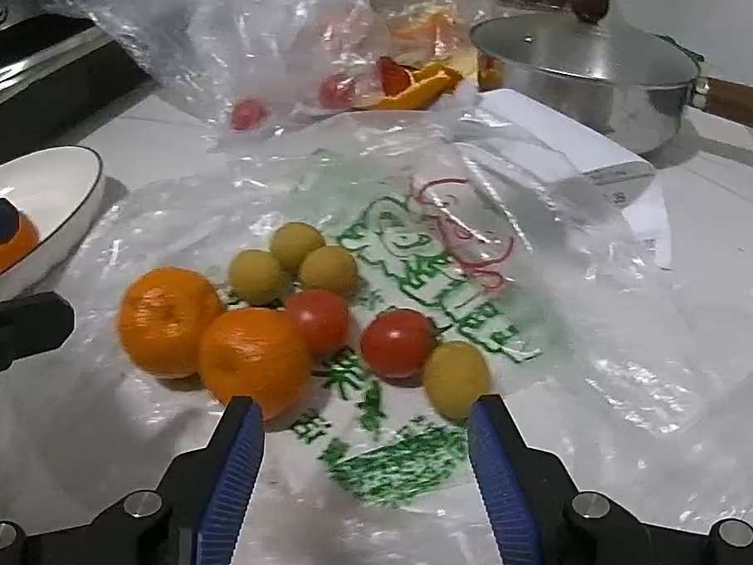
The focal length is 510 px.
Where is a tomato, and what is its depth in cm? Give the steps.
Pixel: (397, 341)
Edges: (378, 375), (414, 311)
Apparent size = sqrt((414 - 378)^2 + (375 - 311)^2) = 73 px
Actual size ≈ 2.7 cm
Depth = focal length * actual size / apparent size = 510 * 2.7 / 73 = 18.9 cm
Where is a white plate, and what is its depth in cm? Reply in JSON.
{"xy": [56, 187], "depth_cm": 32.5}
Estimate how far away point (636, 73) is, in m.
0.30
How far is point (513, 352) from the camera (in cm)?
19.6
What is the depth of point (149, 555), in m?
0.06
